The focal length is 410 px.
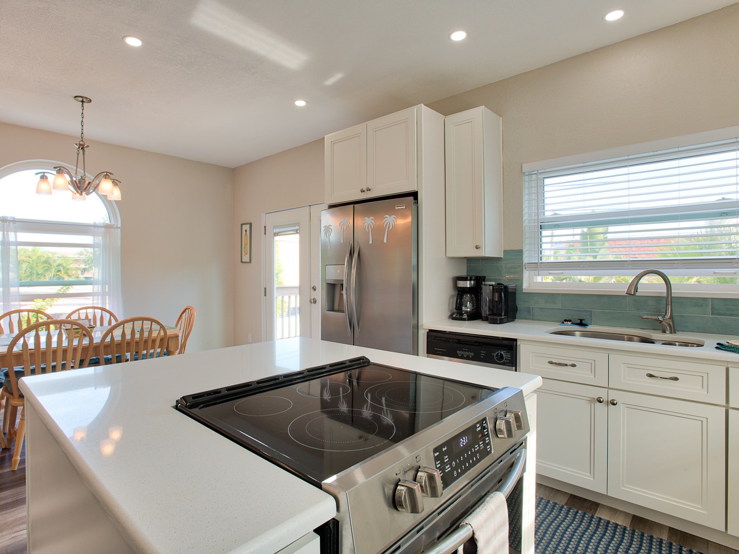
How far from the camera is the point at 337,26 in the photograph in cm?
235

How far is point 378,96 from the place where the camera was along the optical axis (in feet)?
10.7

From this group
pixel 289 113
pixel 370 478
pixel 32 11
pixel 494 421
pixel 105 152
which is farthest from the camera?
pixel 105 152

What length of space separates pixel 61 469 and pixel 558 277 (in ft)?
9.27

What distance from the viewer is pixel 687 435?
6.28 ft

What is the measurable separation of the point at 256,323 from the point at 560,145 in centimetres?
389

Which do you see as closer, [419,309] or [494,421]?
[494,421]

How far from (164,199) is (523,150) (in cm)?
405

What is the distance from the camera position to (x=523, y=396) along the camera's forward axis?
47.8 inches

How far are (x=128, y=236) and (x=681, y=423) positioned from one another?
198 inches

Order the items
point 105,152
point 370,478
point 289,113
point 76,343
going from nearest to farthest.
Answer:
point 370,478
point 76,343
point 289,113
point 105,152

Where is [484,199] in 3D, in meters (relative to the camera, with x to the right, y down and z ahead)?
(0.79, -0.54, 2.85)

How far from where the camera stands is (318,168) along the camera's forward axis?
4.33 metres

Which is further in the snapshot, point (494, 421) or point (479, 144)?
point (479, 144)

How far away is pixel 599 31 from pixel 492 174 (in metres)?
0.98

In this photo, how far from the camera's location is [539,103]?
2.88m

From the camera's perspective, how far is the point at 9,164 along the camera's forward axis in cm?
371

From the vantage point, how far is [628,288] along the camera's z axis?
2.34m

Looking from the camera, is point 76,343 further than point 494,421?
Yes

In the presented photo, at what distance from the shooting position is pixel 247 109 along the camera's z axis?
3.50 meters

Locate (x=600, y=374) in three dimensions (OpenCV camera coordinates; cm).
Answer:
(117, 50, 213)

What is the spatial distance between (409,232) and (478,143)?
793 mm

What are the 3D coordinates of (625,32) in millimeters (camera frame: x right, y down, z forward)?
(1504, -1439, 2463)
